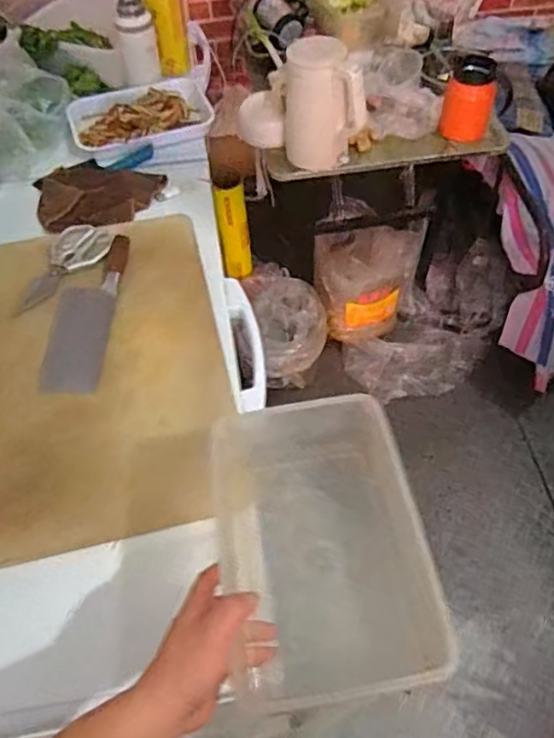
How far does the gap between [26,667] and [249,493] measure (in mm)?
332

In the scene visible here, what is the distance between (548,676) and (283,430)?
114.2 cm

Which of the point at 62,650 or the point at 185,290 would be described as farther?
the point at 185,290

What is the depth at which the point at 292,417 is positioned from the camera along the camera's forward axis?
2.155 feet

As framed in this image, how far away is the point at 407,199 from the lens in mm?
1616

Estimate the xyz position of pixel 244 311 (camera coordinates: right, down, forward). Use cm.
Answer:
(-5.7, -10.1, 103.5)

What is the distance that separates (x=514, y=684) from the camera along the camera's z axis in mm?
1355

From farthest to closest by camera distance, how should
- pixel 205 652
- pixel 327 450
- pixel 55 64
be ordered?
pixel 55 64 > pixel 327 450 > pixel 205 652

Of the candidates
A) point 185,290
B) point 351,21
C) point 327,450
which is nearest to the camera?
point 327,450

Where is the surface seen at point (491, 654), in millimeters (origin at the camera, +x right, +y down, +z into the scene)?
(513, 685, 1391)

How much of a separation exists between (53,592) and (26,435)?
233mm

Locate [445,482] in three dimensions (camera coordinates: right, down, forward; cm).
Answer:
(50.0, 33.8, 173.2)

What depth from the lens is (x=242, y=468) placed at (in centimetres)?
65.6

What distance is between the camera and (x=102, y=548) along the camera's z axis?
0.758 m

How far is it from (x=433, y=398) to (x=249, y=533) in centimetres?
132.3

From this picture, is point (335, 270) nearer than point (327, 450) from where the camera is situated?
No

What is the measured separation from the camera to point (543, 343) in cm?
156.8

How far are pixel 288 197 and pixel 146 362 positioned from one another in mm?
1016

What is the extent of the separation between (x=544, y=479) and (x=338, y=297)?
798mm

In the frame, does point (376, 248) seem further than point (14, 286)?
Yes

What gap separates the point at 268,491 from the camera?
663 mm

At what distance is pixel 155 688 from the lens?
45.0cm

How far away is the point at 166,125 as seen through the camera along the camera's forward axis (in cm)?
129.9
